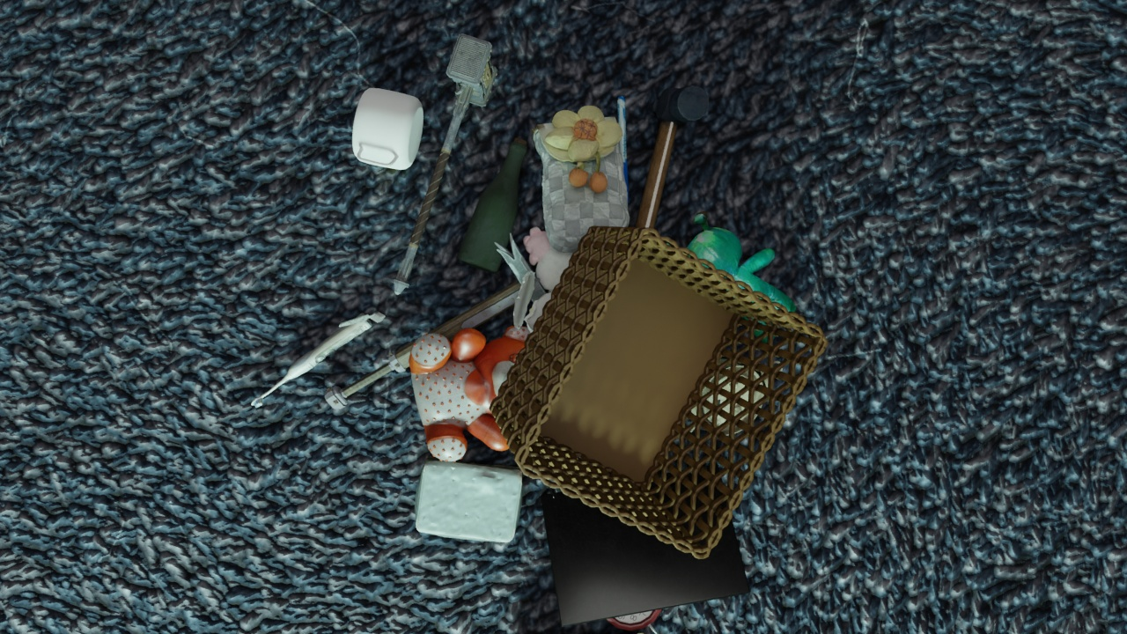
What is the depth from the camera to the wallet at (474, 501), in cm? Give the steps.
Edges: (417, 494), (519, 506)
True size parallel to the image plane ≈ 13.2 cm
Apparent size = √((519 - 417)² + (506 - 494)²) = 103 px
Focal length ≈ 810 px
Depth = focal length · true size / apparent size = 810 · 13.2 / 103 = 103.8 cm
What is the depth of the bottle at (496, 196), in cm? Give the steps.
Edges: (520, 138), (476, 266)
True size parallel to the image plane ≈ 17.4 cm
Apparent size = √((520 - 476)² + (266 - 138)²) = 135 px
Depth = focal length · true size / apparent size = 810 · 17.4 / 135 = 104.4 cm
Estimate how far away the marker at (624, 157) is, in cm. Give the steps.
Edges: (622, 95), (626, 202)
True size parallel to the image plane ≈ 14.0 cm
Apparent size = √((626 - 622)² + (202 - 95)²) = 107 px
Depth = focal length · true size / apparent size = 810 · 14.0 / 107 = 106.0 cm
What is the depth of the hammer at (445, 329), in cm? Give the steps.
Edges: (336, 412), (520, 251)
True size parallel to the image plane ≈ 31.1 cm
Apparent size = √((520 - 336)² + (412 - 251)²) = 244 px
Depth = focal length · true size / apparent size = 810 · 31.1 / 244 = 103.2 cm
